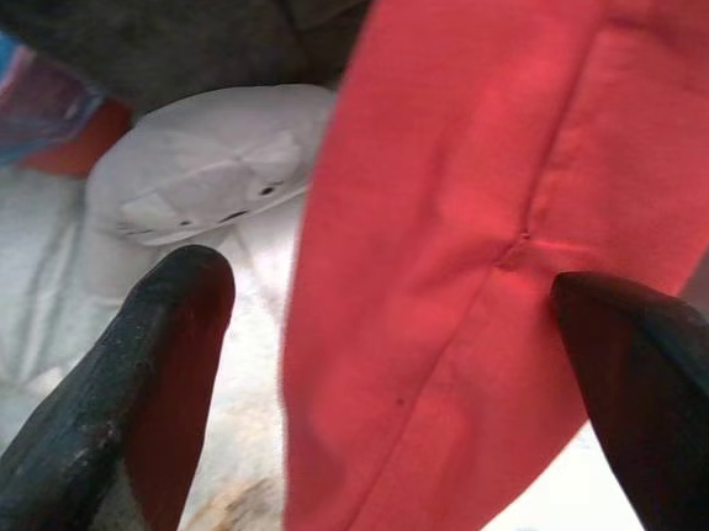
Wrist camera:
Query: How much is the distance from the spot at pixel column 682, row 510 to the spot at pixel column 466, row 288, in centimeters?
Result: 5.3
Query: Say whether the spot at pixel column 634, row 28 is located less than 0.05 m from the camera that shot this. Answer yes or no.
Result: No
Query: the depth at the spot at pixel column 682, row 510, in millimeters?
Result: 64
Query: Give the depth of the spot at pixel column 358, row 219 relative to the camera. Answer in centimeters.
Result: 11.7
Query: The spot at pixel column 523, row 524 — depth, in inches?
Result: 26.2
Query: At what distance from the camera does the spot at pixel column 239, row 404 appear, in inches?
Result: 28.8
